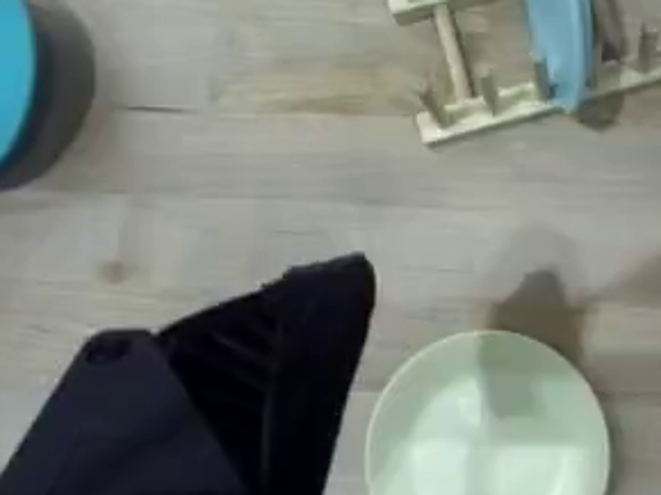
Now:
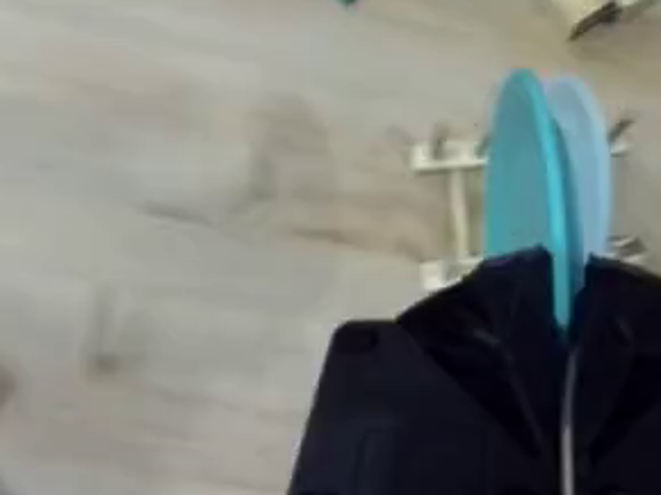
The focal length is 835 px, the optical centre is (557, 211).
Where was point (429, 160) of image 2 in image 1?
[405, 1]
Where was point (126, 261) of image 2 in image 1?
[115, 166]
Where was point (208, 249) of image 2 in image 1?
[194, 141]
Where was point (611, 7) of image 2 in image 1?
out of view
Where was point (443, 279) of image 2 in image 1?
[440, 128]
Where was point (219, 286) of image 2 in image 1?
[211, 177]
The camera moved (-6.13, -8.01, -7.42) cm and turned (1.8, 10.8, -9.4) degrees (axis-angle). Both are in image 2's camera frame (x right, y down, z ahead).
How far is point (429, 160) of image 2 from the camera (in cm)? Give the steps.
Same point in image 1: (405, 1)
Lens distortion: small
With the camera's turn undone = (405, 1) rotated by (-1.8, -10.8, 9.4) degrees = (274, -17)
Parallax in y = -17 - 160 = -177 px
Pixels from centre = -17 - 211 = -228 px
Depth = (focal length · move down - pixels from centre · move ahead) / parallax = (835 · (-8.01) - (-228) · (-7.42)) / (-177) = (-6688.35 - 1691.76) / (-177) = -8380.11 / (-177) = 47.3 cm
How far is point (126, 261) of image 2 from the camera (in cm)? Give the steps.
Same point in image 1: (115, 166)
Lens distortion: small
With the camera's turn undone = (115, 166) rotated by (-1.8, -10.8, 9.4) degrees = (-96, 93)
Parallax in x = -96 - 126 = -222 px
Pixels from centre = -96 - 557 = -653 px
Depth = (focal length · move right - pixels from centre · move ahead) / parallax = (835 · (-6.13) - (-653) · (-7.42)) / (-222) = (-5118.55 - 4845.26) / (-222) = -9963.81 / (-222) = 44.9 cm
